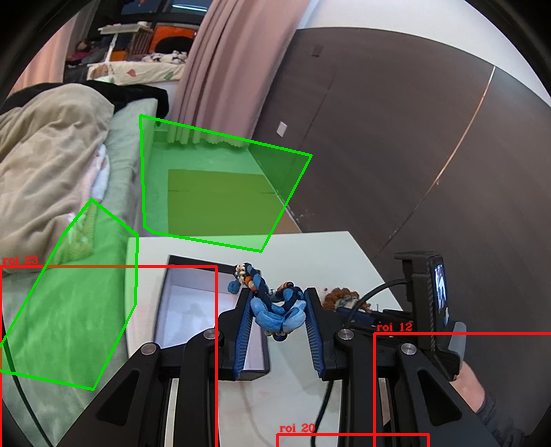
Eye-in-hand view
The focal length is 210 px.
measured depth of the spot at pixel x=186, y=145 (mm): 1461
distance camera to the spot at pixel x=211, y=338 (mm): 75
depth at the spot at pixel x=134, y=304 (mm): 201
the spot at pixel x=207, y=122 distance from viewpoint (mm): 1359
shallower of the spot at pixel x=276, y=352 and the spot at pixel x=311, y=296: spot at pixel x=311, y=296
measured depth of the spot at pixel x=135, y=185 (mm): 467
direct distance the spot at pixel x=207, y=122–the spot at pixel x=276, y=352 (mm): 1607
